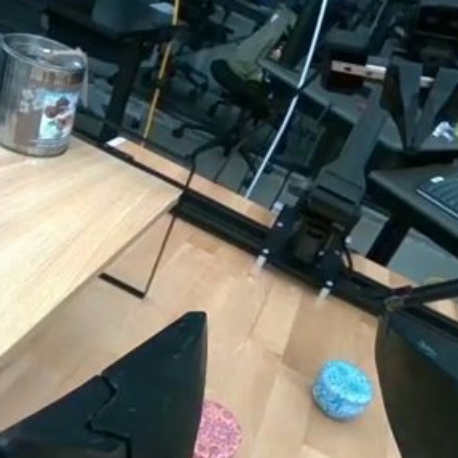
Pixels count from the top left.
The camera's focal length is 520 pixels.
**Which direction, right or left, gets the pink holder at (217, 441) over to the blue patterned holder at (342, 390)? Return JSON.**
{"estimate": "right"}

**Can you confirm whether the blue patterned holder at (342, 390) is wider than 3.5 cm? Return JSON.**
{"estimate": true}

